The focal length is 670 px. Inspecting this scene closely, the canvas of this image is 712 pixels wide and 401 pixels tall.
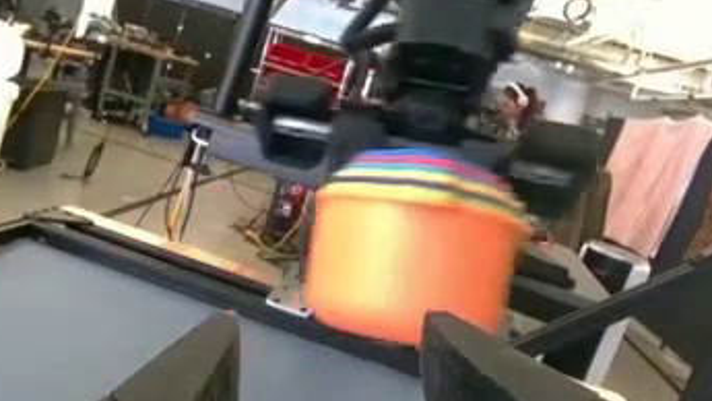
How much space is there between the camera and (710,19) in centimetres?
463.2

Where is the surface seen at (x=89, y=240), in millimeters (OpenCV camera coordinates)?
(-302, 46, 728)

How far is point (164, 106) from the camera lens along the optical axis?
566.1 cm

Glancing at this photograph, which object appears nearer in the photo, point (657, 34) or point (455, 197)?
point (455, 197)

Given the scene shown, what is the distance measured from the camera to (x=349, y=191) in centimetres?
25.4

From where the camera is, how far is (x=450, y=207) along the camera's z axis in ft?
0.802

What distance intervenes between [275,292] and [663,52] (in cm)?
473.6

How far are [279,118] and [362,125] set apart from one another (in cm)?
5.7

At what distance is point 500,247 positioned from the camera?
25.6 cm

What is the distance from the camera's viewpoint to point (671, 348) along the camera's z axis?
416.1cm

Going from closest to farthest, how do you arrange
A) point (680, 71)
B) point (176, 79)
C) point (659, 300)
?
point (659, 300), point (680, 71), point (176, 79)

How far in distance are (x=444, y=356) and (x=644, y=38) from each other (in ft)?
17.205

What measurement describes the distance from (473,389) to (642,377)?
4.209m

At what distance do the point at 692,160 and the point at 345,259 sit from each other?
4718 mm

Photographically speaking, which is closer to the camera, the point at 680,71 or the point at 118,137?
the point at 680,71

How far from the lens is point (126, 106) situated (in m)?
5.608

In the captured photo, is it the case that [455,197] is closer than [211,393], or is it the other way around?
[211,393]

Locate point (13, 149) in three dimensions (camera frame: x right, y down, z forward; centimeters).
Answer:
(-228.7, -34.1, 422.9)

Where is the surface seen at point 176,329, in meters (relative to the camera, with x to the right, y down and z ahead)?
(-0.170, 0.122, 0.611)

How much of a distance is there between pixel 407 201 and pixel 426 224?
0.010m

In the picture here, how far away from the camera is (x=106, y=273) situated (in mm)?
691

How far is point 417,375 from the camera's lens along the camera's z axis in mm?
687

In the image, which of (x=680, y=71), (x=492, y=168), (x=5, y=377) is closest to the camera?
(x=492, y=168)
